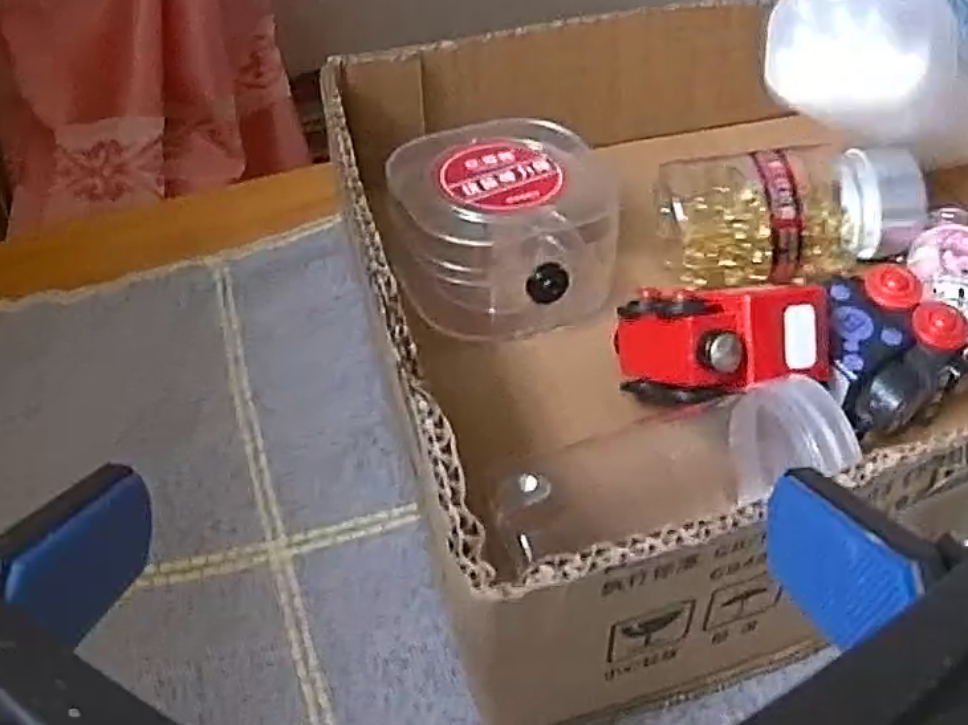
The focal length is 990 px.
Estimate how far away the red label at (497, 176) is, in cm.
33.5
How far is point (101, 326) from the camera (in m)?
0.362
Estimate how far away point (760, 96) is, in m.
0.438
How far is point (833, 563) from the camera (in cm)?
11.8
